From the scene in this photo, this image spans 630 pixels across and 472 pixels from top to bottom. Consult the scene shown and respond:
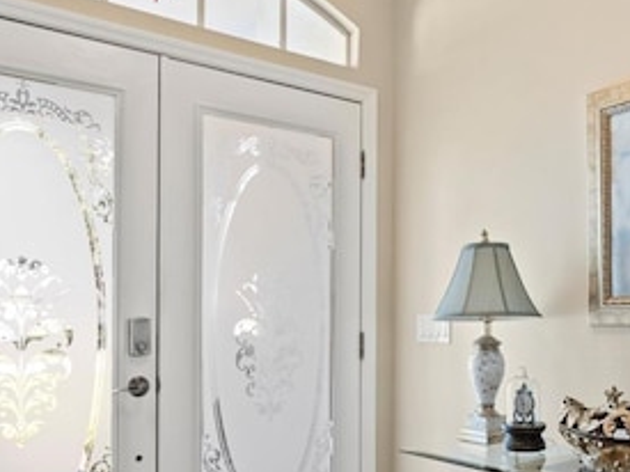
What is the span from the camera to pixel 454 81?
2856mm

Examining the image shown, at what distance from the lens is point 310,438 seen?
2.85 m

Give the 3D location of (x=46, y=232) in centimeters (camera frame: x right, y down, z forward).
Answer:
(-86, 1, 248)

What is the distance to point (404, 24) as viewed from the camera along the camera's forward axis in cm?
320

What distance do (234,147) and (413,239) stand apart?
0.83 metres

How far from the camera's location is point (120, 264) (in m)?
2.57

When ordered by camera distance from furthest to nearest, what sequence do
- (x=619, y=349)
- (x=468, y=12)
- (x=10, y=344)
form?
(x=468, y=12)
(x=10, y=344)
(x=619, y=349)

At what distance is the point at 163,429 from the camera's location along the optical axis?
8.47 feet

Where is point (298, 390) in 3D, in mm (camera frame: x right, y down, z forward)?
(-56, 647, 2846)

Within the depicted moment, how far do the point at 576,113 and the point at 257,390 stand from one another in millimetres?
1591

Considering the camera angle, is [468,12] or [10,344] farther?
[468,12]

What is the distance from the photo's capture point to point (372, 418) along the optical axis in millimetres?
2979

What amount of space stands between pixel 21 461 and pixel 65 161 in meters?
1.00

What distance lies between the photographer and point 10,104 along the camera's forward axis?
2.49 meters

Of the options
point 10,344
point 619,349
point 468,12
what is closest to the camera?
point 619,349

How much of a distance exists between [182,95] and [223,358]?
3.25ft

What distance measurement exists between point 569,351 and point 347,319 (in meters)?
1.05

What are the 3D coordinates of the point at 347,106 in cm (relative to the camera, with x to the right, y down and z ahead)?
(16, -55, 310)

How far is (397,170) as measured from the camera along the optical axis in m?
3.16

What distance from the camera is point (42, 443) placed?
2388 mm

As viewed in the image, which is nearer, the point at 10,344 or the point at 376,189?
the point at 10,344

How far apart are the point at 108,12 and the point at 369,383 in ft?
5.65

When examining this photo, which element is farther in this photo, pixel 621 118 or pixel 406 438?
pixel 406 438
